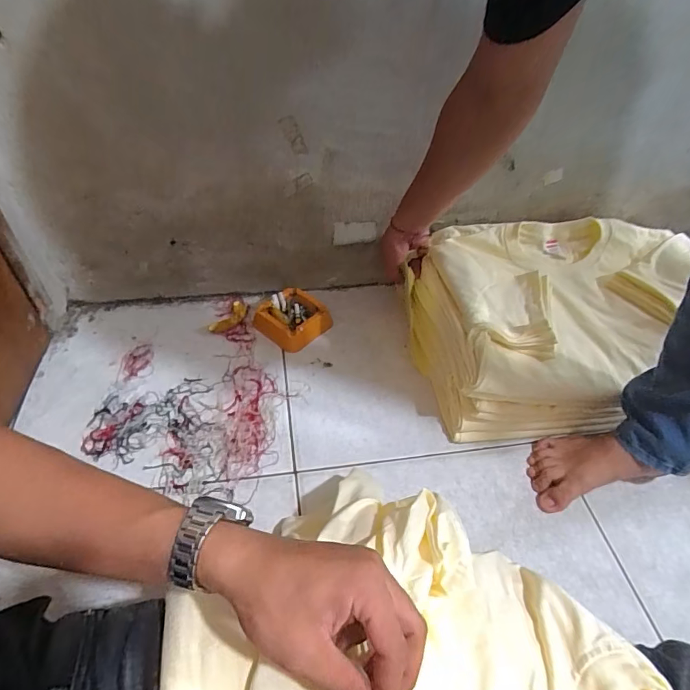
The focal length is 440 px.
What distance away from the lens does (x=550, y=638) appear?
1.118 feet

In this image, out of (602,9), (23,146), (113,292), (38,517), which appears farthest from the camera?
(113,292)

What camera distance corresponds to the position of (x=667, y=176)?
769 millimetres

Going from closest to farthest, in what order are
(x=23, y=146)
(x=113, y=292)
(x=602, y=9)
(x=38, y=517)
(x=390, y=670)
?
(x=390, y=670) < (x=38, y=517) < (x=602, y=9) < (x=23, y=146) < (x=113, y=292)

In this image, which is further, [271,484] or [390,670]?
[271,484]

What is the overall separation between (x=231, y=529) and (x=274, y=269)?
59.5 centimetres

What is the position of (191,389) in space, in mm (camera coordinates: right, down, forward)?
(-240, 70, 695)

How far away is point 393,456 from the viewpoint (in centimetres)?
64.4

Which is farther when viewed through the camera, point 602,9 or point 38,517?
point 602,9

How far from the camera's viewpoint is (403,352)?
2.526 feet

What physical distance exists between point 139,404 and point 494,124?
60.2 cm

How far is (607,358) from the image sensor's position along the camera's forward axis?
0.655 meters

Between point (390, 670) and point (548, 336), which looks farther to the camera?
point (548, 336)

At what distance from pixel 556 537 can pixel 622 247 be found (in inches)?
19.13

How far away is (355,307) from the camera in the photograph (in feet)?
2.768

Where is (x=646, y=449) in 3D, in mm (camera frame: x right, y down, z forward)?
(393, 136, 579)

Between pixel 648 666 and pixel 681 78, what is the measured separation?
74.7 centimetres

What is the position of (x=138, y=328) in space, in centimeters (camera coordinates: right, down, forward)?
(-36.0, -2.9, 77.5)

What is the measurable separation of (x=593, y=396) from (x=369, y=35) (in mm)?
568

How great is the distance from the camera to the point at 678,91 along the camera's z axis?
65.8cm

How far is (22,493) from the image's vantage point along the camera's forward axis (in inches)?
11.61

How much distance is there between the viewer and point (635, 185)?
77.9cm

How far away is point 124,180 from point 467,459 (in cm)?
64.8
